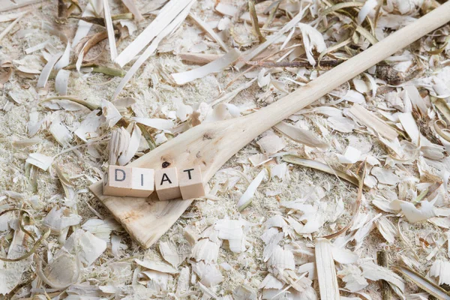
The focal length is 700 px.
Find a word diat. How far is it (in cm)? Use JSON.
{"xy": [154, 182], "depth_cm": 29.9}
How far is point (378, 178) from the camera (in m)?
0.326
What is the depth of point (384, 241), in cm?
31.1
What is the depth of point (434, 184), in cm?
32.6
